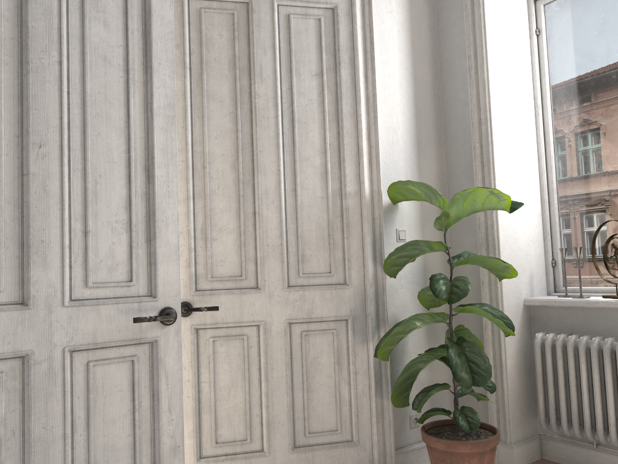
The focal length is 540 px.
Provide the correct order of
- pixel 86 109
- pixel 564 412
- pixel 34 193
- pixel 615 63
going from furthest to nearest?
pixel 615 63 > pixel 564 412 > pixel 86 109 > pixel 34 193

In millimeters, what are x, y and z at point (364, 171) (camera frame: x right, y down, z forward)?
(314, -364, 3013)

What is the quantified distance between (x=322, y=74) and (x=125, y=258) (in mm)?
1534

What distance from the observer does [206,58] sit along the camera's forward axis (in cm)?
291

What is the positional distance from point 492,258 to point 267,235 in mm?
1204

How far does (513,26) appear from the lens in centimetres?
336

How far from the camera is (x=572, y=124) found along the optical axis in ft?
10.8

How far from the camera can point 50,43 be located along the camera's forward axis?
213cm

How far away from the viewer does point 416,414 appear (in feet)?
10.2

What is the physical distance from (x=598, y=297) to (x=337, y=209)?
1555 millimetres

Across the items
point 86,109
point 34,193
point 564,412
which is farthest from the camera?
point 564,412

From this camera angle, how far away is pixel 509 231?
317cm

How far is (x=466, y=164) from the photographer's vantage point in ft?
10.8

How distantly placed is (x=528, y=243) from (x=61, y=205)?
2.61m

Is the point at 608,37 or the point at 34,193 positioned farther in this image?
the point at 608,37

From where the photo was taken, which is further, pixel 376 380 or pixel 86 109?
pixel 376 380

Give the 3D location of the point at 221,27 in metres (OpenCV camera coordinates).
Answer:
(-0.48, -1.15, 2.94)

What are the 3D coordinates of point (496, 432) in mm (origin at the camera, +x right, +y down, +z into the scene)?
(942, 983, 2682)

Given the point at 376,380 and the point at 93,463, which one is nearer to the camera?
the point at 93,463

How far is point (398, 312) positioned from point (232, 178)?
122 centimetres

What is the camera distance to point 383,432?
2952 millimetres

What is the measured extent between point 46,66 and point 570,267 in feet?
9.90

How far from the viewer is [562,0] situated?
3.34 m
